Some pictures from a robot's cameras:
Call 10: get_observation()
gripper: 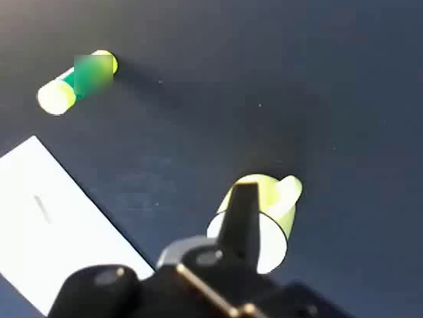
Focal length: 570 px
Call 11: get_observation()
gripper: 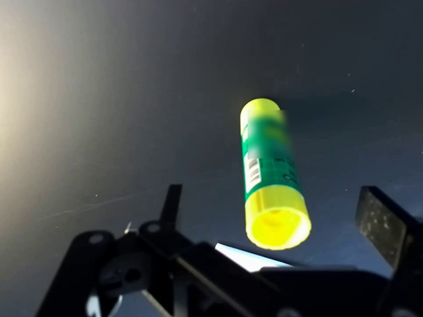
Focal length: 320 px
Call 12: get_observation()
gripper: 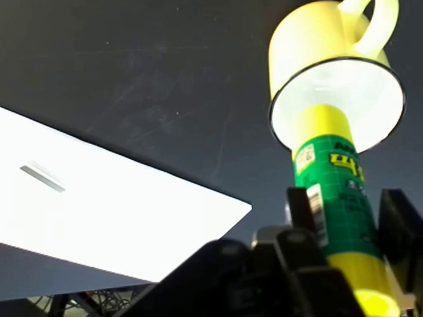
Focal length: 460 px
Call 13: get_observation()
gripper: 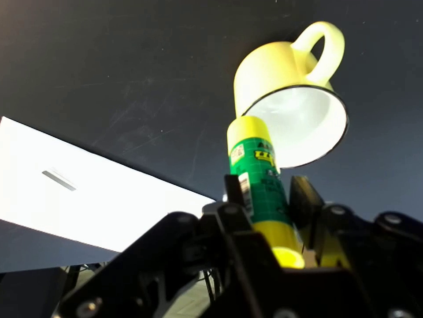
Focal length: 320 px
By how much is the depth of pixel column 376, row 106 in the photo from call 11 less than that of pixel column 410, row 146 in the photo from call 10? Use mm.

386 millimetres

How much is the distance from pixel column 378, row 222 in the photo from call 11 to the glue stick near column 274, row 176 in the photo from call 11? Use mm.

51 millimetres

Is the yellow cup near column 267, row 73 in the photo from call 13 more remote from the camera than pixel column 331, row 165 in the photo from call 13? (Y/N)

N

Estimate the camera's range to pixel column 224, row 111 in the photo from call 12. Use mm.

431 millimetres

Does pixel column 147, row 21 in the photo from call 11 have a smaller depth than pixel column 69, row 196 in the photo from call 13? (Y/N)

Y

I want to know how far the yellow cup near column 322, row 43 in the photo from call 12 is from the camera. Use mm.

301 millimetres

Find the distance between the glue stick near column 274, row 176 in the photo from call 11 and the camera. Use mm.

166 millimetres

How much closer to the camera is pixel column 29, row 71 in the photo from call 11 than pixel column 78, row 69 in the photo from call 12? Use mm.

164 millimetres

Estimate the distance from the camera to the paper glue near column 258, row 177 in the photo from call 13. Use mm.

170 millimetres

